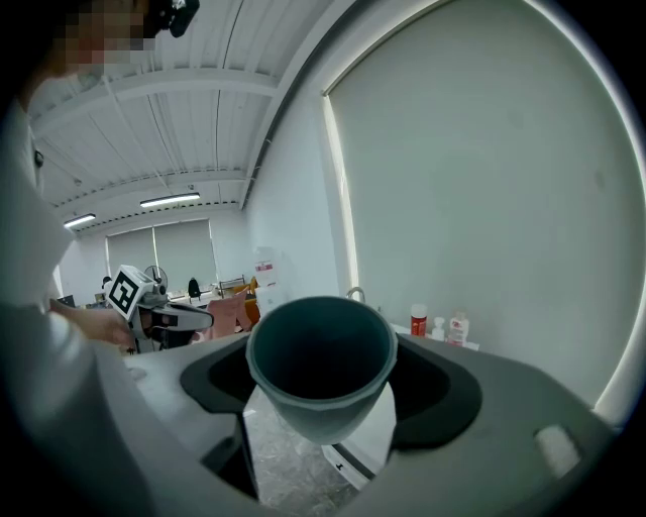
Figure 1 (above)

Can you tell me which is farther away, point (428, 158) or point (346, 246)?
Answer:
point (346, 246)
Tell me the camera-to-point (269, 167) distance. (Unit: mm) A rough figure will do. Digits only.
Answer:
1814
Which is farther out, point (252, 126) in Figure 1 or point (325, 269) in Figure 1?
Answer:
point (252, 126) in Figure 1
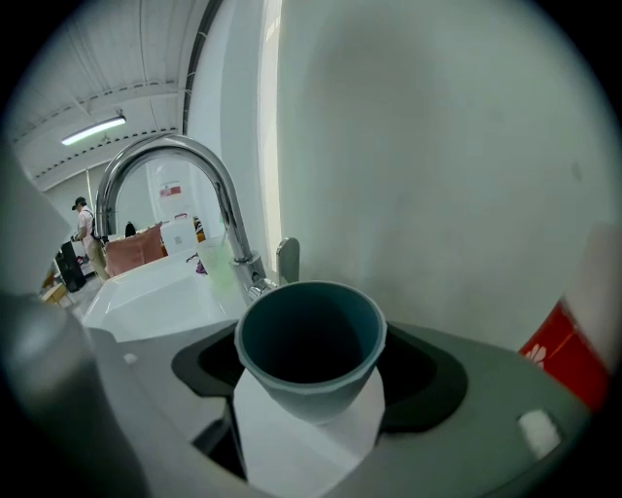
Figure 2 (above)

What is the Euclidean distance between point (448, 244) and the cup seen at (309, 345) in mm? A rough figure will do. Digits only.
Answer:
243
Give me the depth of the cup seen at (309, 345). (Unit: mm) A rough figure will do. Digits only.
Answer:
105
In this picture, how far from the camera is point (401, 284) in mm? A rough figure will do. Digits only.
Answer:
257
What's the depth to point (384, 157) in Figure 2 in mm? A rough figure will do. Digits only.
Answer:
212
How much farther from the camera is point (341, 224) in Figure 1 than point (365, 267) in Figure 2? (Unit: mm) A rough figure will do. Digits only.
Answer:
696
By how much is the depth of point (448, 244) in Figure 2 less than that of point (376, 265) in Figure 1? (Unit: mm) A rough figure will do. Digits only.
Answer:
735
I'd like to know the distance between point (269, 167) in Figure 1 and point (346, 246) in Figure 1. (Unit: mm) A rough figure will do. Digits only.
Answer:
1632
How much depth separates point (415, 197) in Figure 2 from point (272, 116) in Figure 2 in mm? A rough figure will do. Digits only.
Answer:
171
